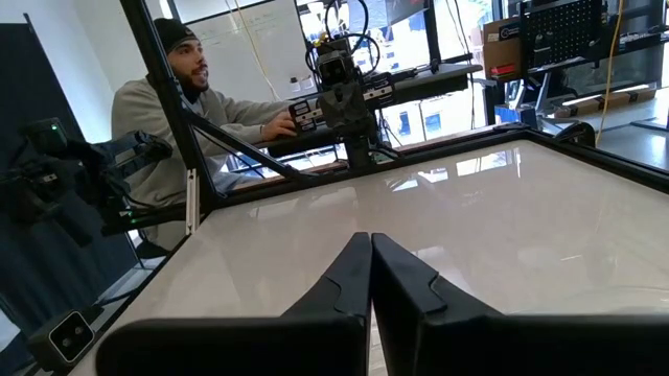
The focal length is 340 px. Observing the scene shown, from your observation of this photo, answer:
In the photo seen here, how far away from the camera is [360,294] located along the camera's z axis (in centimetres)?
6.6

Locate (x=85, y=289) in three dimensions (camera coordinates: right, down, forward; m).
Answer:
(-1.613, 0.635, 2.131)

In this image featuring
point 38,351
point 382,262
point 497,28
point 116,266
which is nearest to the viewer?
point 382,262

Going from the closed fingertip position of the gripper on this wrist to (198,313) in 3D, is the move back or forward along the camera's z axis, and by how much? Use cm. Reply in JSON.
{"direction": "forward", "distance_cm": 31.1}

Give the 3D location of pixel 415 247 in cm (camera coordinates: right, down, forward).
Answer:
(9.9, 7.5, 44.3)

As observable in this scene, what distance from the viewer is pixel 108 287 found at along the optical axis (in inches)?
90.72

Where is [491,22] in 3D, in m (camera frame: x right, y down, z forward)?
(0.939, -1.033, 2.082)

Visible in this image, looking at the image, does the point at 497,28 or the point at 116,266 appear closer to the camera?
the point at 497,28

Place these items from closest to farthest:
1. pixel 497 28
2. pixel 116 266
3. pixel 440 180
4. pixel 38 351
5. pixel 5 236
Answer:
pixel 38 351
pixel 440 180
pixel 5 236
pixel 497 28
pixel 116 266

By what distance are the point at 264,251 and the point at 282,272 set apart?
3.32 inches

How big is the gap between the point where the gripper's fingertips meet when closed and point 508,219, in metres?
0.400

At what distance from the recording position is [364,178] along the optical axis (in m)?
0.747

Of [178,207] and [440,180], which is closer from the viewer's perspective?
[440,180]

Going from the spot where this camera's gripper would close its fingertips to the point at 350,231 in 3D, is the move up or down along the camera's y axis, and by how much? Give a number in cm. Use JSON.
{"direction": "down", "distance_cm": 4.6}

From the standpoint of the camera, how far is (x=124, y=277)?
2.470 meters

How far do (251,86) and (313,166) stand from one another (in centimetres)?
209.4

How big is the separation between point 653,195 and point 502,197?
17.2cm

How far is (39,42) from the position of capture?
2.120m

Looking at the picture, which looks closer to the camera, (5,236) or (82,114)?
(5,236)

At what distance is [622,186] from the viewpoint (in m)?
0.456

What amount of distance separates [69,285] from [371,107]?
2338 millimetres

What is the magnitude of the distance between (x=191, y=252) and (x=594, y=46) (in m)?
2.580

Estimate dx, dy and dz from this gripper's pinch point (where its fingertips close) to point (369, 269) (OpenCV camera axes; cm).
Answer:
(-0.4, 0.0, -3.1)

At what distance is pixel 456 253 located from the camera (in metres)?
0.410

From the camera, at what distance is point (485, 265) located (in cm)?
37.5

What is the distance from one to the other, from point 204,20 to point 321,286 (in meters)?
2.967

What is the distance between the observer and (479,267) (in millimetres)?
375
